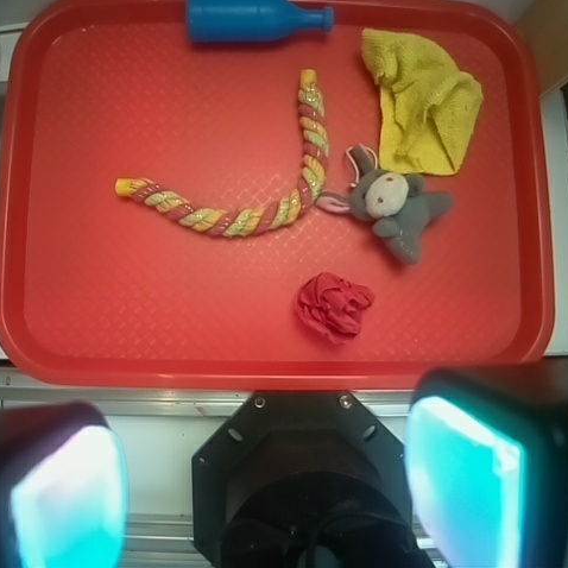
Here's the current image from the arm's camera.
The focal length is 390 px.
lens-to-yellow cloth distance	257 mm.
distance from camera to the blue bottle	274 mm.
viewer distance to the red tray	286 mm.
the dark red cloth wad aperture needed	45 mm.
